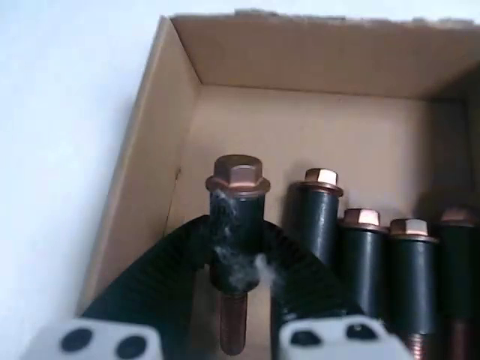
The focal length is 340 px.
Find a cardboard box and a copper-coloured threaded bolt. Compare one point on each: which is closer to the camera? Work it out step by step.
Cardboard box: at (372, 101), depth ≈ 18.5 cm
Copper-coloured threaded bolt: at (232, 304), depth ≈ 13.0 cm
Compare the depths: 13.0 < 18.5
Closer to the camera: copper-coloured threaded bolt
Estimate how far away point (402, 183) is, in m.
0.169
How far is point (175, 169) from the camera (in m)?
0.177
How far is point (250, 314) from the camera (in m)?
0.156
